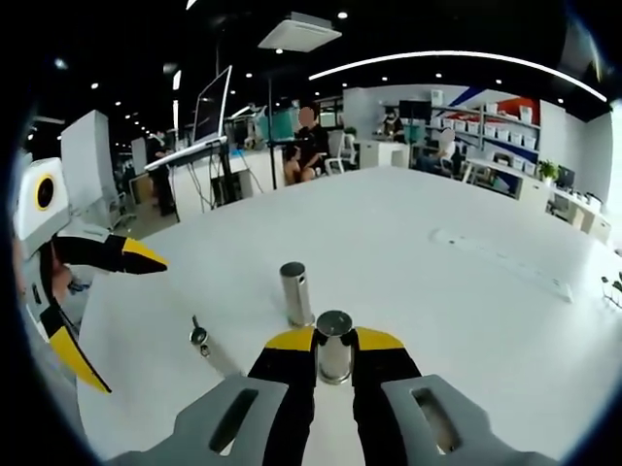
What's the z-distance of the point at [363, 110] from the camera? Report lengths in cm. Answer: About 500.8 cm
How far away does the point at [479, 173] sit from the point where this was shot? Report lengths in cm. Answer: About 302.2 cm
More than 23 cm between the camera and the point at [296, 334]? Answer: Nope
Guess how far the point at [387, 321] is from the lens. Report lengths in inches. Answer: About 7.0 in
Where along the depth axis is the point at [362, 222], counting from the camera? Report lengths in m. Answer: About 0.374 m
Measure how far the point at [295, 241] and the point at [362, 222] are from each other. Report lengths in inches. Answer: About 5.1 in
